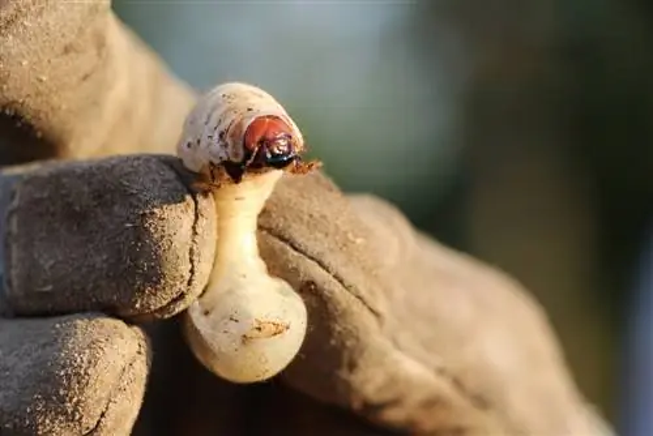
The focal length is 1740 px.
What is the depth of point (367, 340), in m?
0.28
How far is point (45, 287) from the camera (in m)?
0.27
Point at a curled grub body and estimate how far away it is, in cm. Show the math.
Location: (240, 191)
Edge pixels: (238, 84), (248, 381)
Apparent span = √((248 − 238)² + (381 − 84)²) = 297 px
Physical span ≈ 4.4 cm
Distance = focal length × physical span ÷ apparent span = 1740 × 4.4 ÷ 297 = 25.8 cm
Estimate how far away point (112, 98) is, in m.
0.30
